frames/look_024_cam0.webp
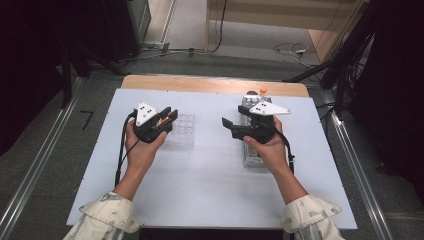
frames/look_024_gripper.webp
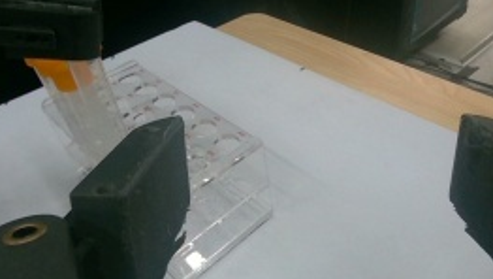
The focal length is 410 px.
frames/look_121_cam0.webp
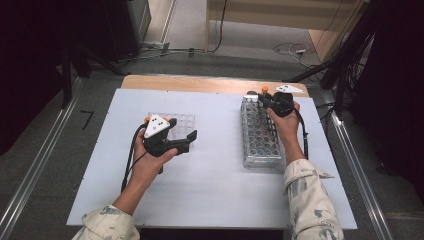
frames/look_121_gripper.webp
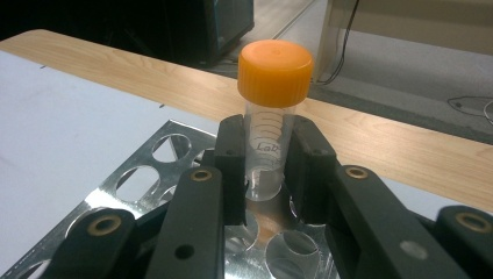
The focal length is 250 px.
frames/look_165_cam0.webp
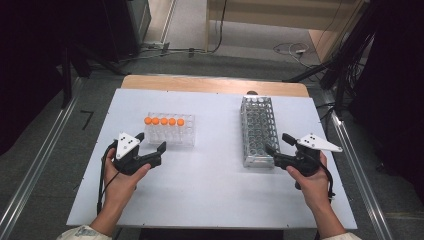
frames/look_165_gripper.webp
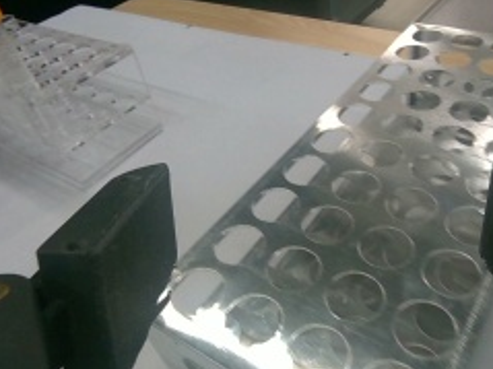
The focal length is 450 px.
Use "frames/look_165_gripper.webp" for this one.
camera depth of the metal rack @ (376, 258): 149 mm
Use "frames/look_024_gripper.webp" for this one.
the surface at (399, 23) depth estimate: 1413 mm
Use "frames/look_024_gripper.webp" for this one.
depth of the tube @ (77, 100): 260 mm
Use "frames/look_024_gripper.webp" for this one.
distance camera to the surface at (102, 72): 258 mm
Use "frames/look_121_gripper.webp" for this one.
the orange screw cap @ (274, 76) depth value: 57 mm
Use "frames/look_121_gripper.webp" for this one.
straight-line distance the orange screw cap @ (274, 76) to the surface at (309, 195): 40 mm
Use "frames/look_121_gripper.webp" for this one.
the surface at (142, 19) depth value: 1252 mm
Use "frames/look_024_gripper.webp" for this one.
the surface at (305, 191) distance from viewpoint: 311 mm
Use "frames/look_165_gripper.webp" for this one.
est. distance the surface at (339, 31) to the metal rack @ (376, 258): 408 mm
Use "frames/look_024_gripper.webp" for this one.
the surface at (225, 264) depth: 271 mm
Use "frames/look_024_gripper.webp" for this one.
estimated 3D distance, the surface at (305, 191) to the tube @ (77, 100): 168 mm
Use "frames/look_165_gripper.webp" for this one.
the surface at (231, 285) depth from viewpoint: 153 mm
